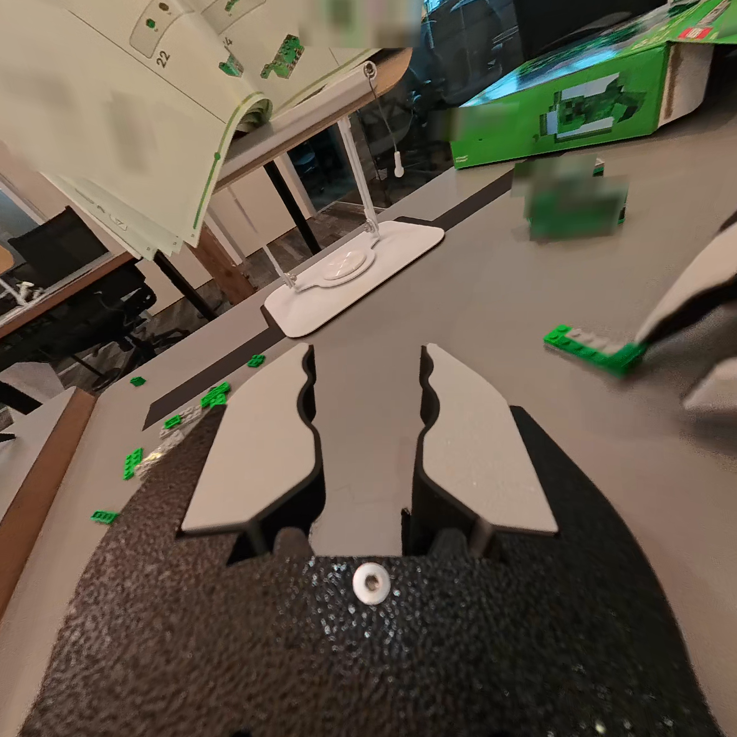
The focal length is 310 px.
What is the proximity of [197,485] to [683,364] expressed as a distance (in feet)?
0.729

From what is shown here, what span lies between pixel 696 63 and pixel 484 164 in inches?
9.03

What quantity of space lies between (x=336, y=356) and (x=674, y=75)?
42.2 centimetres

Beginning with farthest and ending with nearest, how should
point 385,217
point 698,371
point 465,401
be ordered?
1. point 385,217
2. point 698,371
3. point 465,401

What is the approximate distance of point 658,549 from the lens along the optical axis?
11.7cm

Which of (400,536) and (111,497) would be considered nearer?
(400,536)

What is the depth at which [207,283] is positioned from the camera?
341.2 cm

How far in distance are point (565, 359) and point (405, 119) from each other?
305.3 cm

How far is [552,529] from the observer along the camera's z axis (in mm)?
61

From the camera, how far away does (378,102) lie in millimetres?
2695

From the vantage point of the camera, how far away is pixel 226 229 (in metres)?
3.225

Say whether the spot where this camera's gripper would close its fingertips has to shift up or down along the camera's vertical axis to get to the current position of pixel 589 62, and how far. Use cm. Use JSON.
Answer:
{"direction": "up", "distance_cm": 32.3}

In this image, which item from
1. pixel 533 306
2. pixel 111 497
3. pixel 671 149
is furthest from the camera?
pixel 671 149

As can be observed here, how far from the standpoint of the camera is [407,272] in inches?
13.63

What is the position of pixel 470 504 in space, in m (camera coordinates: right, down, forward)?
(0.022, 0.029, 0.065)

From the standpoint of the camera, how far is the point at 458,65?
9.242 feet

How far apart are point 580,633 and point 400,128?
10.631 feet

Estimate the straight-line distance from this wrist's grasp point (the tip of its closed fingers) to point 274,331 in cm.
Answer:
26.0

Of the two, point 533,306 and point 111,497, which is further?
point 111,497

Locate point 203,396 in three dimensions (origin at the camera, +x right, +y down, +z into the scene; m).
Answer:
(-0.179, 0.030, 0.335)

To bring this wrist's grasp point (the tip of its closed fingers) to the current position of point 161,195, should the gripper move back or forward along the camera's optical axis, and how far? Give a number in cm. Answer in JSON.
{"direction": "forward", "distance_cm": 10.5}

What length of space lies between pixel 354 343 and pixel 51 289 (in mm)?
2022

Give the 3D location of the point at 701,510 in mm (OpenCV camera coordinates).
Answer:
(129, 55, 119)

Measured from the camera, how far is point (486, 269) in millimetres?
289

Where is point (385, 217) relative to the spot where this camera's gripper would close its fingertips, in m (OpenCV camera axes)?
(0.027, -0.235, 0.356)

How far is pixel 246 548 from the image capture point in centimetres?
6.2

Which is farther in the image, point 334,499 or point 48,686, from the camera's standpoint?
point 334,499
